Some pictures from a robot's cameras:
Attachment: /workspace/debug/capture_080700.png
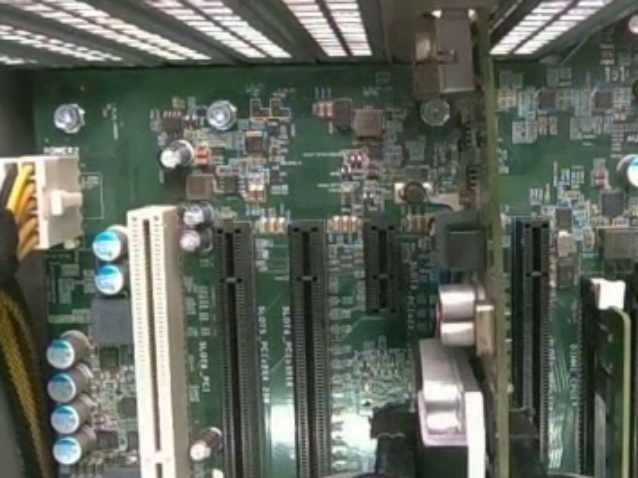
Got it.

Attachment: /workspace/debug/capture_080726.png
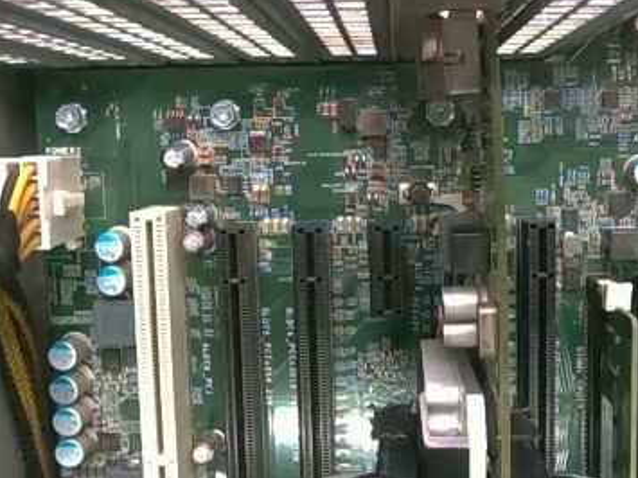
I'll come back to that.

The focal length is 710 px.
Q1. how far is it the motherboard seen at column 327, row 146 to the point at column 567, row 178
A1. 2.6 inches

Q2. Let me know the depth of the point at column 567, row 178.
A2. 7.4 inches

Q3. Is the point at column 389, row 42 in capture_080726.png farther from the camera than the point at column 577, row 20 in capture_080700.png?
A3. Yes

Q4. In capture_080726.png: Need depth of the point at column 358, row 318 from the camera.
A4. 7.9 inches

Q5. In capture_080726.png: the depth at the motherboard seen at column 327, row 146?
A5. 7.7 inches

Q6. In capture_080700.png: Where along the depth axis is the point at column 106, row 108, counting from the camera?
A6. 7.9 inches

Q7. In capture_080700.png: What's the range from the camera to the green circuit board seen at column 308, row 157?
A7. 7.8 inches

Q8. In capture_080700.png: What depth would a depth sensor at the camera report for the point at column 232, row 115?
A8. 7.8 inches

